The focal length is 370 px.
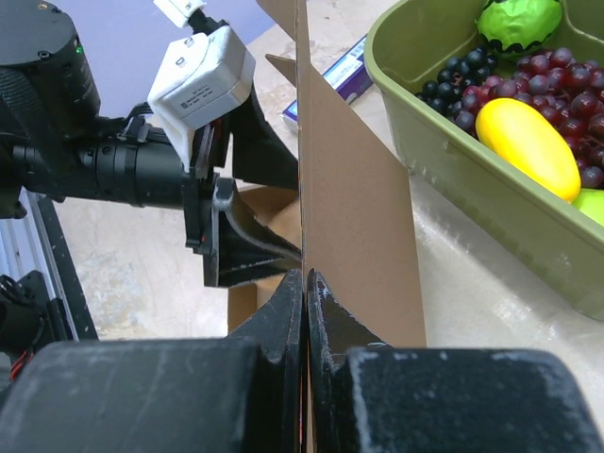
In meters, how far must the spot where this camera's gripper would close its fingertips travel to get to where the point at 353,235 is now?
0.06

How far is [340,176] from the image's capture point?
7.52 inches

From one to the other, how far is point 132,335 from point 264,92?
42.4cm

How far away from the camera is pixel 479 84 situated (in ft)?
1.45

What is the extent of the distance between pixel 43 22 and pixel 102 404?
8.79 inches

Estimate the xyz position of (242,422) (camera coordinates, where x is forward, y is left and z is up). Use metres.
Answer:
(0.032, 0.006, -0.016)

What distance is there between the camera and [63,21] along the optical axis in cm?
18.5

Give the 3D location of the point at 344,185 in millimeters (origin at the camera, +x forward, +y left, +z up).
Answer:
(195, -19, 25)

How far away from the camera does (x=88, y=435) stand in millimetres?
29

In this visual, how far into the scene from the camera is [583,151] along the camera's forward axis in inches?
12.91

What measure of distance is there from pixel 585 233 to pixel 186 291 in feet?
1.43

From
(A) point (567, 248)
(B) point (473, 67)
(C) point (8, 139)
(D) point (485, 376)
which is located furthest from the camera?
(B) point (473, 67)

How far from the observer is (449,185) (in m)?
0.39

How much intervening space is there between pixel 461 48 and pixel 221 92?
0.40m

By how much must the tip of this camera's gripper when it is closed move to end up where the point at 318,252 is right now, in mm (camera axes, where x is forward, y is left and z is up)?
(4, -5, 10)

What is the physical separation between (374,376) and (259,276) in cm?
25.4

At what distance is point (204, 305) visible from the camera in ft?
1.57

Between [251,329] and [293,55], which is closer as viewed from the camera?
[251,329]

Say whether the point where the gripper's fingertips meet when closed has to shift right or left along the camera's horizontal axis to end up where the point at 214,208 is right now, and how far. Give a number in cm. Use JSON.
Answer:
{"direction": "left", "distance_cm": 5.1}

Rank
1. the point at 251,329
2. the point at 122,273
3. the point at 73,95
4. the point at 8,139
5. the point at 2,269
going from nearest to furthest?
the point at 251,329 → the point at 73,95 → the point at 8,139 → the point at 122,273 → the point at 2,269

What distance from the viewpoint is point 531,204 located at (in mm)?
276

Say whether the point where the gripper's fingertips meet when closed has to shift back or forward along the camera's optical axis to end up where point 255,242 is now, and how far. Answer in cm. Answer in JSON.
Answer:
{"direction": "forward", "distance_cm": 8.7}

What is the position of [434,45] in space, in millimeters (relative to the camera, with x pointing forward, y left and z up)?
(434, -147, 220)

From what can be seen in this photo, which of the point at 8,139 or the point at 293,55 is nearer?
the point at 8,139

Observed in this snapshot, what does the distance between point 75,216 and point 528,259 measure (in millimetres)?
663

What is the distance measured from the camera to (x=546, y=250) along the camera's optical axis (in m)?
0.31

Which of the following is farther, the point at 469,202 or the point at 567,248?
the point at 469,202
